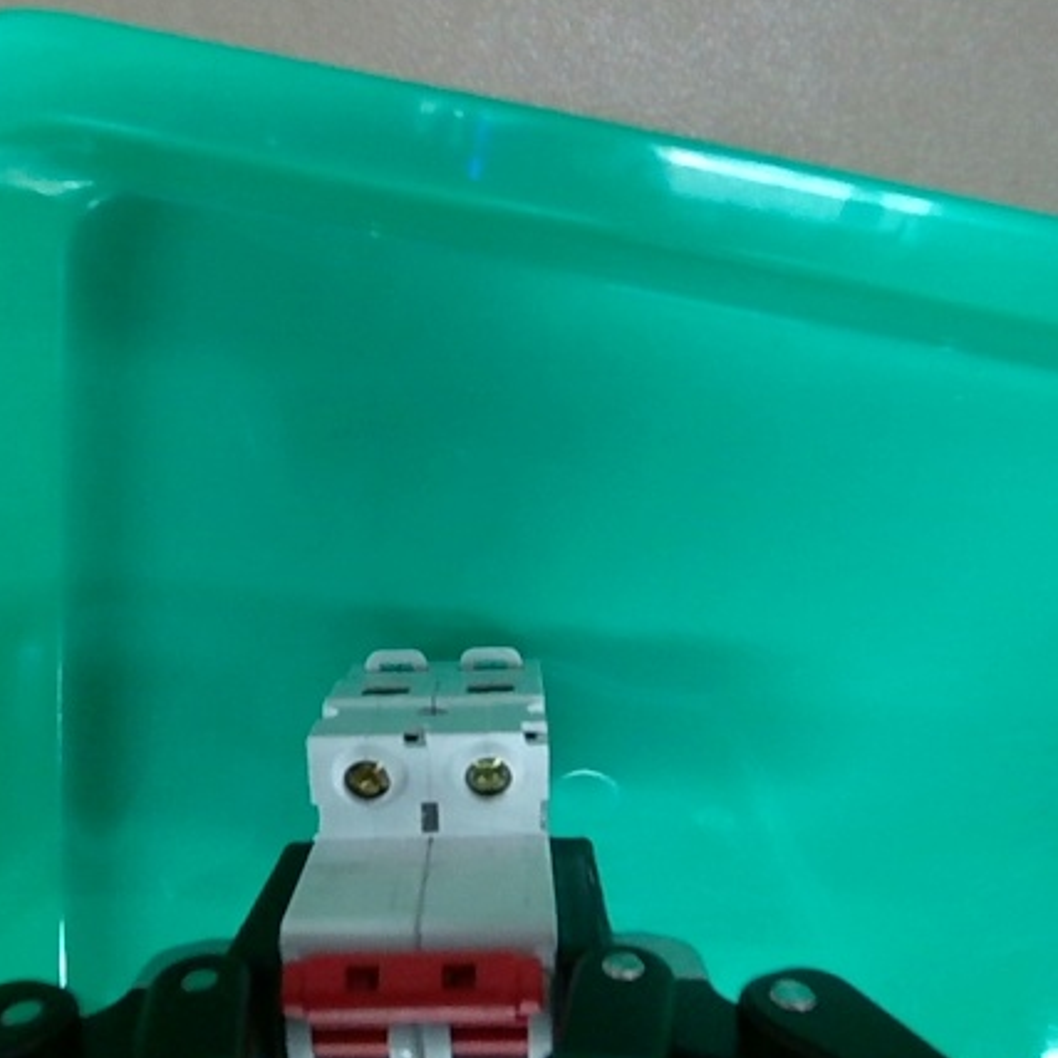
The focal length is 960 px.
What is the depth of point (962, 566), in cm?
18.3
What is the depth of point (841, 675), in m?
0.193
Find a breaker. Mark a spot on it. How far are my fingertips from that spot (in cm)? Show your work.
Where the fingertips would meet: pixel (436, 890), depth ~ 16.4 cm
Breaker: pixel (419, 932), depth ~ 12.7 cm
Ahead = object depth - fingertip depth = 12.7 - 16.4 = -3.7 cm
Right of the fingertips ~ 0.0 cm
Down from the fingertips ~ -0.8 cm
Straight-line distance = sqrt(ahead**2 + right**2 + down**2) = sqrt((-3.7)**2 + 0.0**2 + (-0.8)**2) = 3.8 cm
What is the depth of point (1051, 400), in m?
0.169
